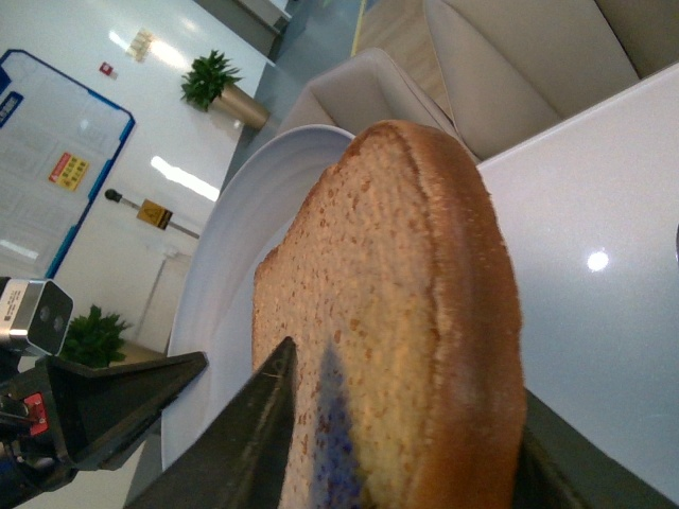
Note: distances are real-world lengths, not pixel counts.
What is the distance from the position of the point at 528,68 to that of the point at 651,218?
342 millimetres

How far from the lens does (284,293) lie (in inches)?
6.03

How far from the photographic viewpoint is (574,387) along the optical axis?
37.8cm

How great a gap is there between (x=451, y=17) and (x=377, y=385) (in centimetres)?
65.7

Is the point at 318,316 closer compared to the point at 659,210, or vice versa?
the point at 318,316

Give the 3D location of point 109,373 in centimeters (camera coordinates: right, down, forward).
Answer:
(-13.1, 6.5, 23.8)

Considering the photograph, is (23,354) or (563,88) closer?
(23,354)

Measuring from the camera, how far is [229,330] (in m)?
0.262

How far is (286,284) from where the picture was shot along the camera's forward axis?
152 mm

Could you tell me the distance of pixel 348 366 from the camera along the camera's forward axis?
3.56 inches

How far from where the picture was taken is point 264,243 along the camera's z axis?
0.257m

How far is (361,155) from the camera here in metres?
0.101

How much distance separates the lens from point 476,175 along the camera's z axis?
0.076 meters

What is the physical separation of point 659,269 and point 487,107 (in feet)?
1.135

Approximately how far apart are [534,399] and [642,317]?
0.363 meters

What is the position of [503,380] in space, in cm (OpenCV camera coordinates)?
(2.5, 1.8, 6.3)

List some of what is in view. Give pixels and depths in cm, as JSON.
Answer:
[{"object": "plate", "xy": [238, 244], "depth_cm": 26.4}, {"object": "bread", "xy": [392, 266], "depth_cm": 7.8}]

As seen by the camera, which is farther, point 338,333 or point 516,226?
point 516,226
